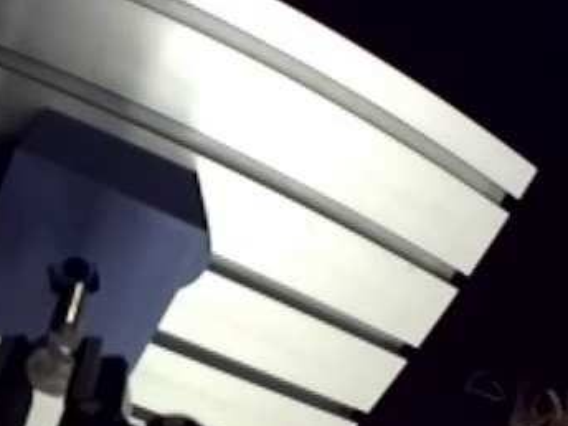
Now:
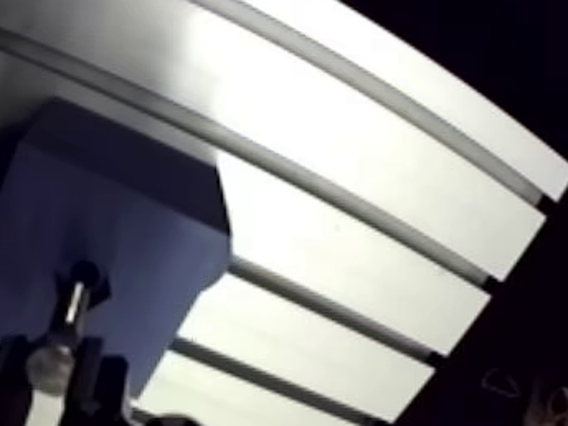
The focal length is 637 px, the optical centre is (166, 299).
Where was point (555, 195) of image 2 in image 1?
[516, 193]
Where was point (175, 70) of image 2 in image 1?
[153, 81]
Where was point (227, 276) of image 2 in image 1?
[206, 273]
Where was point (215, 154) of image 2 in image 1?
[194, 159]
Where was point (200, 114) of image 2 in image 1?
[179, 122]
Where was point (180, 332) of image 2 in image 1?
[161, 326]
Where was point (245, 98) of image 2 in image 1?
[221, 107]
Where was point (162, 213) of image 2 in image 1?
[145, 212]
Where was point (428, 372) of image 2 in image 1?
[400, 363]
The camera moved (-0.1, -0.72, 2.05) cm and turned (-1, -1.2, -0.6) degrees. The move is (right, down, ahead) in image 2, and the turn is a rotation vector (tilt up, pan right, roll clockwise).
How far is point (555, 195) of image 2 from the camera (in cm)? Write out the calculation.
Same point in image 1: (516, 193)
Lens distortion: too large to triangulate
Depth ≈ 26.2 cm
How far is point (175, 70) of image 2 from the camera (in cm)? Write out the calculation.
Same point in image 1: (153, 81)
Lens distortion: too large to triangulate
Depth ≈ 24.1 cm
